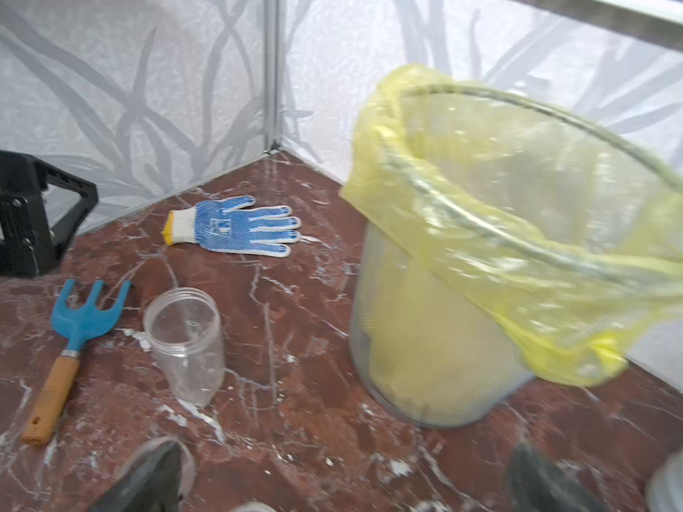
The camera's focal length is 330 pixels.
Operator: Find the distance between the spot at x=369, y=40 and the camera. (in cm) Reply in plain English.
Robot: The spot at x=369, y=40 sits about 58.8 cm away.
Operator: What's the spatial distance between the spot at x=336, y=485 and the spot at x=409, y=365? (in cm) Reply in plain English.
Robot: That's roughly 14.1 cm.
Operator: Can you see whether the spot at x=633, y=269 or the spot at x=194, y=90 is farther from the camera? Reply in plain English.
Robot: The more distant is the spot at x=194, y=90.
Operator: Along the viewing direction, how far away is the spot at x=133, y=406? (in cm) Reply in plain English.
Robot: Depth: 35.2 cm.
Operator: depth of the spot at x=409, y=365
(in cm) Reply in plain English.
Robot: Approximately 32.2 cm.
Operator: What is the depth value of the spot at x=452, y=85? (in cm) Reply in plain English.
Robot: Its depth is about 35.1 cm.
